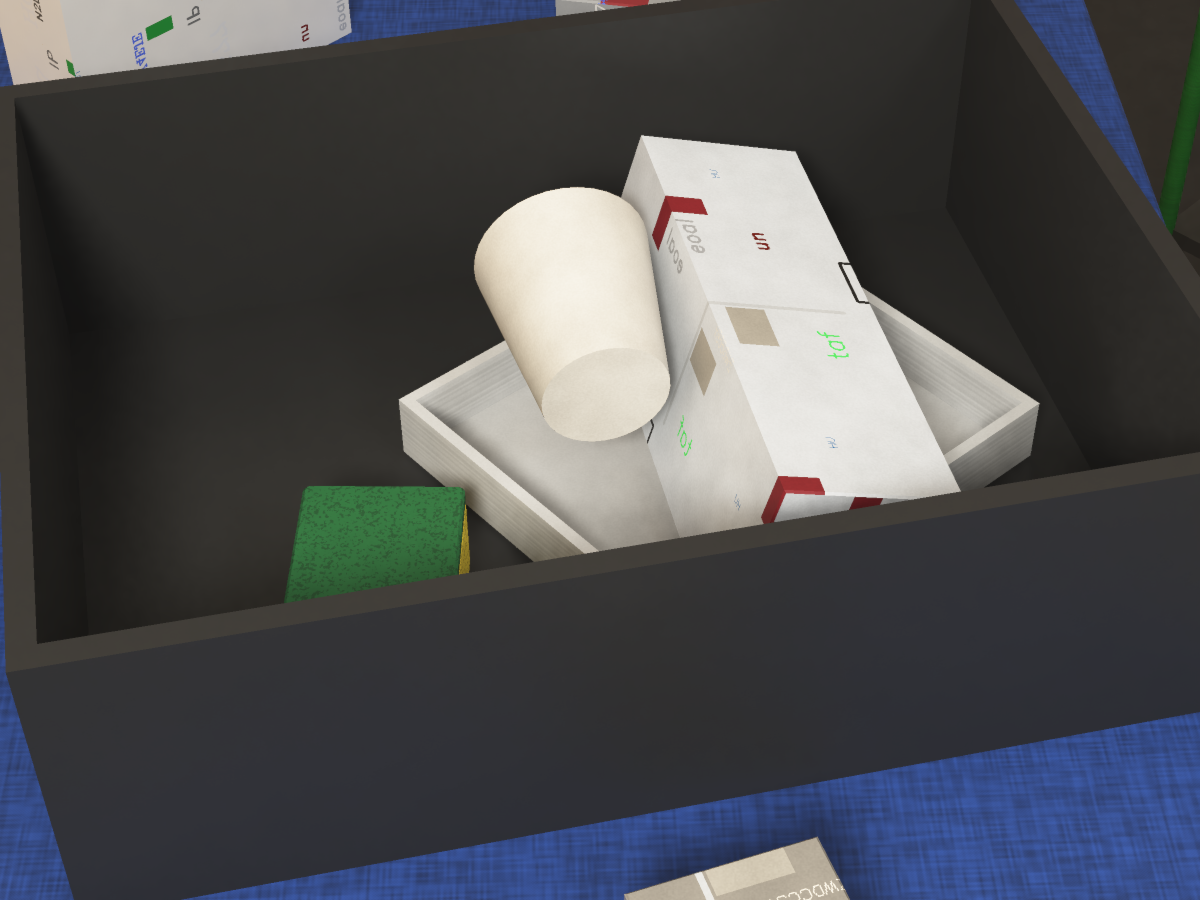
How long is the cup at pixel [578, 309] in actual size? Around 94 millimetres, longest side.
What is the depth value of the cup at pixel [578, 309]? The depth is 770 millimetres.
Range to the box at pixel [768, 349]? About 761 millimetres from the camera.
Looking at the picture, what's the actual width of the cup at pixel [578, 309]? About 59 millimetres across.
